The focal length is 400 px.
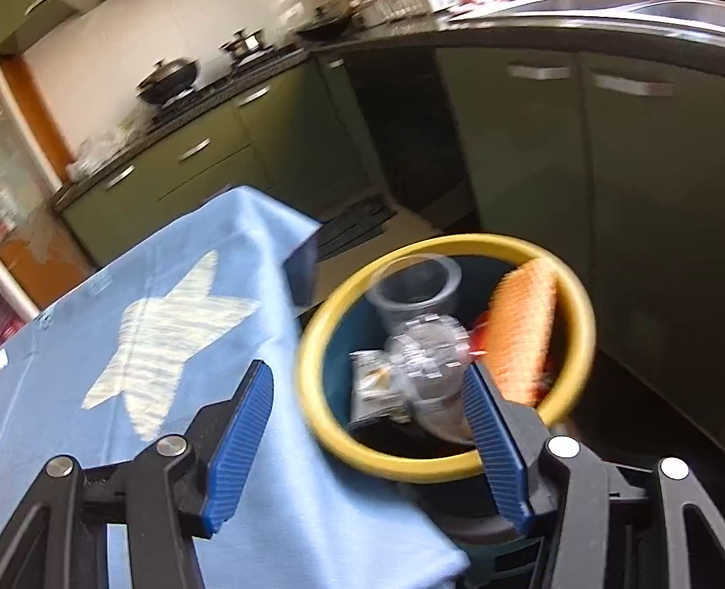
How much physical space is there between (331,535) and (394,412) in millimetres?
156

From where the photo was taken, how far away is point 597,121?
48.8cm

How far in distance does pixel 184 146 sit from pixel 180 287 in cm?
128.3

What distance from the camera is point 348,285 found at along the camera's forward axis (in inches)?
14.87

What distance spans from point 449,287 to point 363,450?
0.506 ft

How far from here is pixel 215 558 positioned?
0.173 m

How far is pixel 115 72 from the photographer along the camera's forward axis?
1511 mm

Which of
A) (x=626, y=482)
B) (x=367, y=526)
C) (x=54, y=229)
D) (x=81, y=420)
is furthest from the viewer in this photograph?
(x=54, y=229)

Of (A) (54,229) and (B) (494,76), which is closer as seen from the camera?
(B) (494,76)

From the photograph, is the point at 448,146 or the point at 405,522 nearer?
the point at 405,522

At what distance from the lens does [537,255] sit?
313mm

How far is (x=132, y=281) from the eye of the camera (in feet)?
1.513

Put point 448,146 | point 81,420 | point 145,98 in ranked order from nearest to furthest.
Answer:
point 81,420 → point 448,146 → point 145,98

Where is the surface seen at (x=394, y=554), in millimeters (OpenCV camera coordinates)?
(17, 140, 181)

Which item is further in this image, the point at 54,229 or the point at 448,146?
the point at 54,229

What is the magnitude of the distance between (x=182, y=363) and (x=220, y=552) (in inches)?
6.85

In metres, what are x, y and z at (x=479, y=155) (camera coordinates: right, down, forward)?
(0.274, -0.323, 0.866)

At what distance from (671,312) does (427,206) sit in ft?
3.110

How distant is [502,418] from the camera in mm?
89

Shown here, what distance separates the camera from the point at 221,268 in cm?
39.9

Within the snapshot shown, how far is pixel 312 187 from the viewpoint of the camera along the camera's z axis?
68.05 inches

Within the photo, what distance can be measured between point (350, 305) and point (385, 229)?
131.1 centimetres

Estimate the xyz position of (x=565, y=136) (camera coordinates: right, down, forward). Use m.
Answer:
(0.344, -0.263, 0.575)
